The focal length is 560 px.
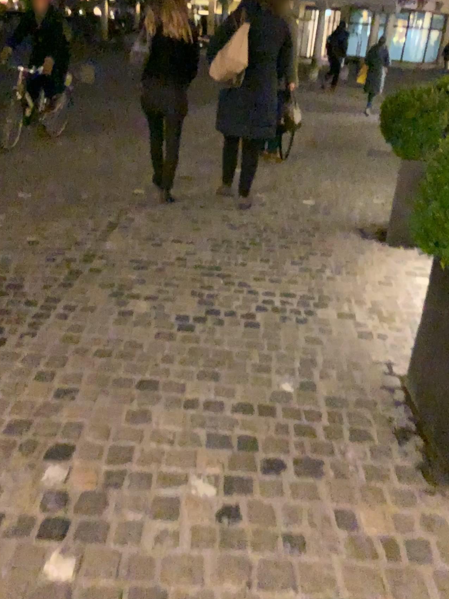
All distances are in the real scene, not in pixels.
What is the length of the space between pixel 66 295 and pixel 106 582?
6.06ft

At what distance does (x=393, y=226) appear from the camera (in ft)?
13.5

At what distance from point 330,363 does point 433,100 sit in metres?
2.17

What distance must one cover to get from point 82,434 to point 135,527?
0.47m

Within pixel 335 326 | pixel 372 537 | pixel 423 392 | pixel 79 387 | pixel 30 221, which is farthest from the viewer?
pixel 30 221

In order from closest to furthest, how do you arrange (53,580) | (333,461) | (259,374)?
(53,580), (333,461), (259,374)

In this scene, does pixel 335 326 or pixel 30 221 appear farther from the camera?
pixel 30 221

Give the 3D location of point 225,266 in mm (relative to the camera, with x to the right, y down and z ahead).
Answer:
(4, -209, 3559)

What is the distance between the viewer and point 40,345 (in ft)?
8.21

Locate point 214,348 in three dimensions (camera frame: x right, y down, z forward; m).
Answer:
(-0.04, 0.22, 2.57)

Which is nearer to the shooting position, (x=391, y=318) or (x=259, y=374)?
(x=259, y=374)

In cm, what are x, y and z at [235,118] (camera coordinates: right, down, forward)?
(9, -143, 448)

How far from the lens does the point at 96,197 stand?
191 inches

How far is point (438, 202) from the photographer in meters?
1.78

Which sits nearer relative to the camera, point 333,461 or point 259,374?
point 333,461

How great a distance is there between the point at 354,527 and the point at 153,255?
2.39 meters

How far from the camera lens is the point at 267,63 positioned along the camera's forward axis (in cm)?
436

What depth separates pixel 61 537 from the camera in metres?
1.53

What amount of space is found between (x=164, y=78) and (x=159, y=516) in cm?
379

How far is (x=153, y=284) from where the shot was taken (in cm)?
322

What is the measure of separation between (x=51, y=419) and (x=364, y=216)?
3512 millimetres

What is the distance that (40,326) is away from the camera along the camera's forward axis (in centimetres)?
267

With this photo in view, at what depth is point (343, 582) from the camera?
1446mm
